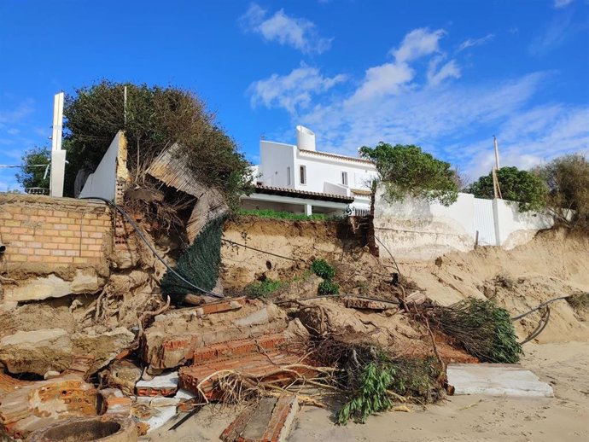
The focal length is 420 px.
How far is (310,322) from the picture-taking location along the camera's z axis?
23.4 ft

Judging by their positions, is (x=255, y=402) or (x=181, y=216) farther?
(x=181, y=216)

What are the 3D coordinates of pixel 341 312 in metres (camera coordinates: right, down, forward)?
(0.86, 1.67, 7.68)

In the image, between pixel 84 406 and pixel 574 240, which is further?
pixel 574 240

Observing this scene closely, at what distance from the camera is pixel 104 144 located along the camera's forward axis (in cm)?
1027

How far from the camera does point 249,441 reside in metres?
3.80

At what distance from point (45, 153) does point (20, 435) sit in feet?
62.3

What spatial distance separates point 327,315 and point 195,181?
391cm

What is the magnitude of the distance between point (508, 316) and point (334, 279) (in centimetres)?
433

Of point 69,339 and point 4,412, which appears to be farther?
point 69,339

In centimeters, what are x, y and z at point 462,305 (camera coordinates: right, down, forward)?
(328, 164, 823)

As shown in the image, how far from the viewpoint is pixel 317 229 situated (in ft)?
42.0

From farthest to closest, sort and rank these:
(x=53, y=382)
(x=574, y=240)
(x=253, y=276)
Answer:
1. (x=574, y=240)
2. (x=253, y=276)
3. (x=53, y=382)

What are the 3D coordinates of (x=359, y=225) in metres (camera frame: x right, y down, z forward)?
(1.97, 0.14, 12.73)

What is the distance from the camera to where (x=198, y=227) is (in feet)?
28.2

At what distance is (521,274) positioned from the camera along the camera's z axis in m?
14.0

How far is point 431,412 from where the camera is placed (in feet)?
15.8

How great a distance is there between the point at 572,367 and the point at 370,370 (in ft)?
15.8

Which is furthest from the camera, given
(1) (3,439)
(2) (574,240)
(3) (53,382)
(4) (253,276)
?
(2) (574,240)

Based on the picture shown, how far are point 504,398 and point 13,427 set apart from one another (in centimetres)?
549

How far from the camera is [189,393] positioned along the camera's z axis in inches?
198

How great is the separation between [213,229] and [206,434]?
4835mm

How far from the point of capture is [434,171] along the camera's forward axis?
1316 centimetres
